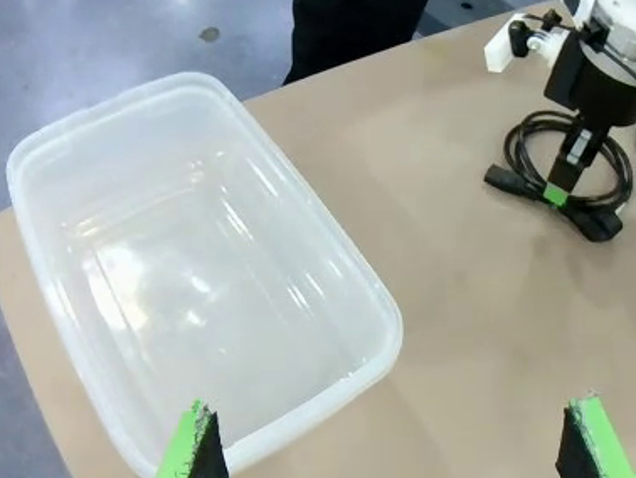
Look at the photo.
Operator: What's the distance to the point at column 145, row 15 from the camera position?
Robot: The camera is 222.0 centimetres from the point at column 145, row 15.
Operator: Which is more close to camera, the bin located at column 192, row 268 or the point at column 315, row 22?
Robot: The bin located at column 192, row 268 is closest.
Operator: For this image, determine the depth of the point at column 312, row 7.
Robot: I'd estimate 101.3 centimetres.
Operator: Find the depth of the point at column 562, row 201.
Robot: The camera is 57.1 centimetres from the point at column 562, row 201.
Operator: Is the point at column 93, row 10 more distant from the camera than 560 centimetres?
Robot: no
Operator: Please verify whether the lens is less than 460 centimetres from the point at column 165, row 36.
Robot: yes
